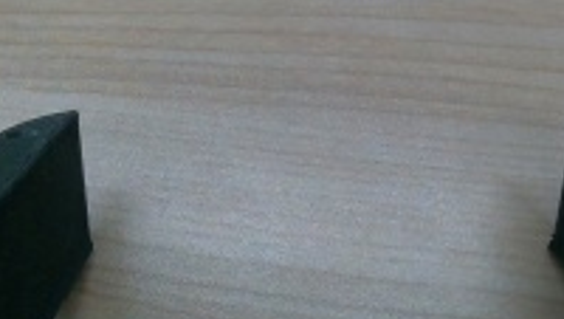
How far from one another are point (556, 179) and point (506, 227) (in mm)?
14

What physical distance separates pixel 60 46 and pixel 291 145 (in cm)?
5.1

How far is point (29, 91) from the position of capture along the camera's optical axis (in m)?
0.116

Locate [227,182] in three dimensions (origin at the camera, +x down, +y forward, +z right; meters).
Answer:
(0.004, 0.109, -0.010)

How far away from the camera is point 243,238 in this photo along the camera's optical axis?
0.343 feet

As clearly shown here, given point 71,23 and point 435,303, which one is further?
point 71,23

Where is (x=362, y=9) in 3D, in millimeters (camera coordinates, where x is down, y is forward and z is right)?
(-31, 124, 16)

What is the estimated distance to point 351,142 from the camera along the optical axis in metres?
0.112

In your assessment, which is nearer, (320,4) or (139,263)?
(139,263)

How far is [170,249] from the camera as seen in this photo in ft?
0.340

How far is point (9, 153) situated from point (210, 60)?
5.1cm

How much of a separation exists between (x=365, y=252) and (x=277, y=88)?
0.114 ft

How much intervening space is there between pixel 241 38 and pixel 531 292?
69 mm

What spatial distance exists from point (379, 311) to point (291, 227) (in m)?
0.020

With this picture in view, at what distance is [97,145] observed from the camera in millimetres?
111

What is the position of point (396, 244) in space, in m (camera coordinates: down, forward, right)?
(0.014, 0.105, 0.019)

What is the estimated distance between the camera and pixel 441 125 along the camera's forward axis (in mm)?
114

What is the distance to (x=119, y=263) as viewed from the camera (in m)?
0.103

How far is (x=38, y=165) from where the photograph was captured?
2.93 inches

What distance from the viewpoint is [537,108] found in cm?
11.5
